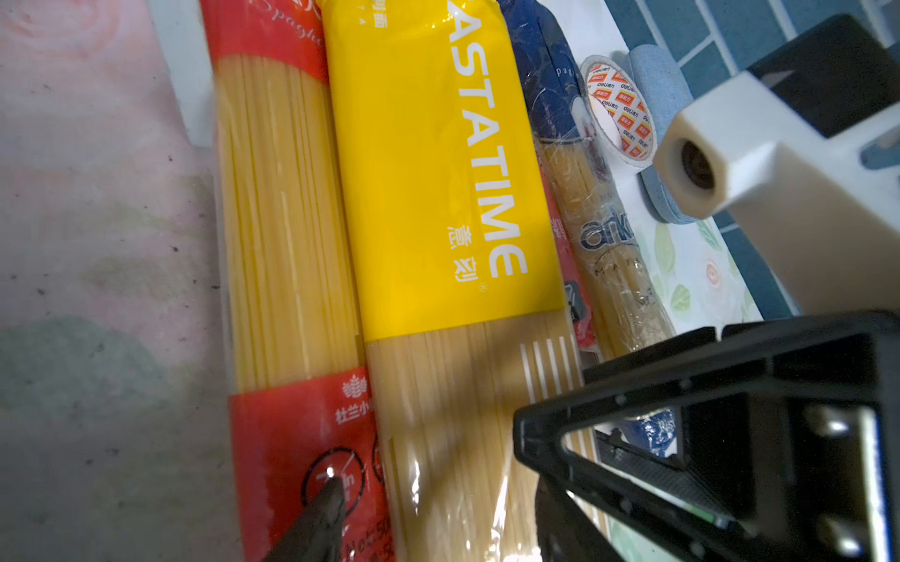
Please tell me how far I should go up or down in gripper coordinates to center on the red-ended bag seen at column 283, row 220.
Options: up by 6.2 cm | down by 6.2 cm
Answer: up by 6.2 cm
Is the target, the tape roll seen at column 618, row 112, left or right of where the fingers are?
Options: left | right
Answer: right
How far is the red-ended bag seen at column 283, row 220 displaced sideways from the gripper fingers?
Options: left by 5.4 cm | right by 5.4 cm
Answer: left by 5.4 cm
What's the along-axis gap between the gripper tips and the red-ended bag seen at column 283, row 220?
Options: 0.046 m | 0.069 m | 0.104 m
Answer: 0.046 m
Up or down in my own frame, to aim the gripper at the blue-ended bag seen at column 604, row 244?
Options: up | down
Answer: up
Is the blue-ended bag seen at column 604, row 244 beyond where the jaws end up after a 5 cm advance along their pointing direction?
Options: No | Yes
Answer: Yes
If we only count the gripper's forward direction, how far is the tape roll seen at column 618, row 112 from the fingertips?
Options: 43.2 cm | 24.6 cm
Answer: 24.6 cm
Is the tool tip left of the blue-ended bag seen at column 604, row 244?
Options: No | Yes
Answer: Yes
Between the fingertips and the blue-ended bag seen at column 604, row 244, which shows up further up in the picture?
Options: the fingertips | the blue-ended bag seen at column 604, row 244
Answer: the blue-ended bag seen at column 604, row 244
